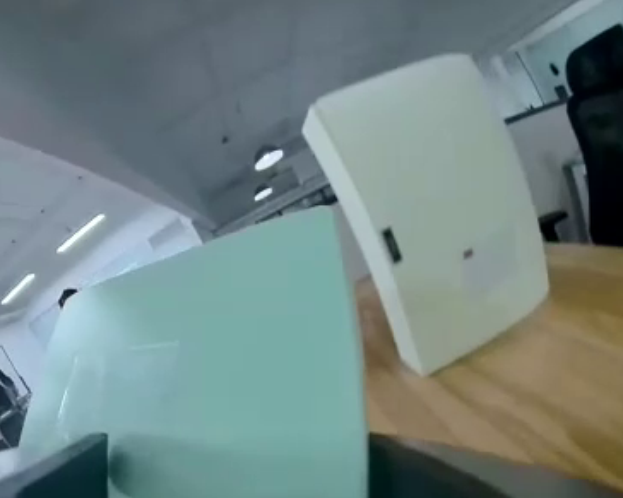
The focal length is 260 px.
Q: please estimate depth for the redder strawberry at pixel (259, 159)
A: redder strawberry not found
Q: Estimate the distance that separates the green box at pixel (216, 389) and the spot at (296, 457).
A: about 0.031m
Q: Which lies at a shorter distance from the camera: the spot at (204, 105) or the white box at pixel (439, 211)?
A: the white box at pixel (439, 211)
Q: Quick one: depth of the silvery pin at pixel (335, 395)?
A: silvery pin not visible
